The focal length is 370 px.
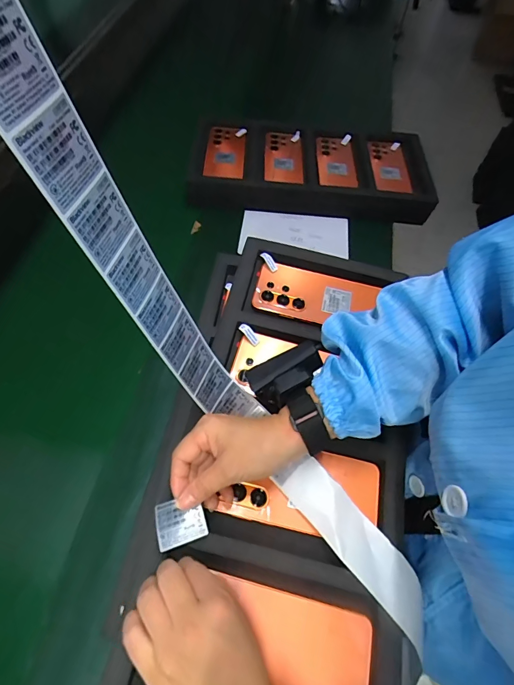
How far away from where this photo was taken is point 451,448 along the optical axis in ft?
0.786

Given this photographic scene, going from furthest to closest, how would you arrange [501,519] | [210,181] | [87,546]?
[210,181] → [87,546] → [501,519]

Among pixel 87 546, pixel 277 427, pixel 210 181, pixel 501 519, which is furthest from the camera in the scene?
pixel 210 181

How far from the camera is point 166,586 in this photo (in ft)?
0.869

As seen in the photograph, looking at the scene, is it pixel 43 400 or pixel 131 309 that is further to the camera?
pixel 43 400

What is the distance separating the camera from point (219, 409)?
360 mm

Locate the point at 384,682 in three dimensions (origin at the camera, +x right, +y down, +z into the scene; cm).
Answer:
(10.0, 26.6, 29.0)

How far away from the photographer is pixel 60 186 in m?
0.168

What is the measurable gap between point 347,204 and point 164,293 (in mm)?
569

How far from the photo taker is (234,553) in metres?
0.316

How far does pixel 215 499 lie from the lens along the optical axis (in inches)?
12.66

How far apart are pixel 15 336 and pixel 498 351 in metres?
0.540

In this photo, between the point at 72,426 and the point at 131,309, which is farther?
the point at 72,426

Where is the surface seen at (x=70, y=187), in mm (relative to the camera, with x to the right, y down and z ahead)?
(-87, -72, 173)

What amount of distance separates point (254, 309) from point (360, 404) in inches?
8.10

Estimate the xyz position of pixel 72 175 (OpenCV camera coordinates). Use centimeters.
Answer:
(-8.7, -7.8, 17.4)

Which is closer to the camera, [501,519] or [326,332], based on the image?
[501,519]

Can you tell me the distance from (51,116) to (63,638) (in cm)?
51.3

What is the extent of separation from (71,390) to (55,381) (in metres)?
0.024

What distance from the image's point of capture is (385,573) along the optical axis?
1.039 feet

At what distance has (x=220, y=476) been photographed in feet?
0.982

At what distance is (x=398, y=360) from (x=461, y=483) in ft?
0.329

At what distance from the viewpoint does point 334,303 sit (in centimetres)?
47.2
